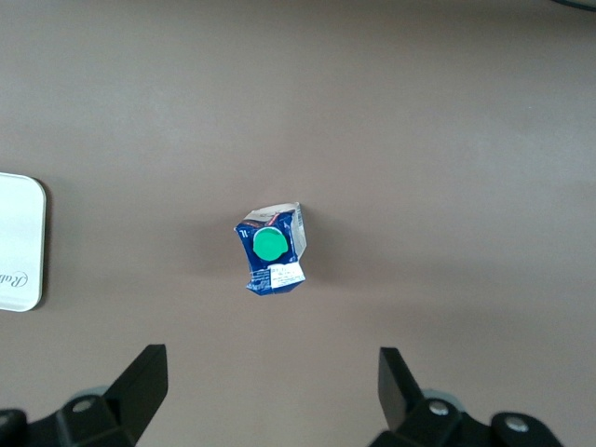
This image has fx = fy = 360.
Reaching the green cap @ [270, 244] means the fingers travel 1 in left, 1 in up and 8 in forward.
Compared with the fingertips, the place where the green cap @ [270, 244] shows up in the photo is higher.
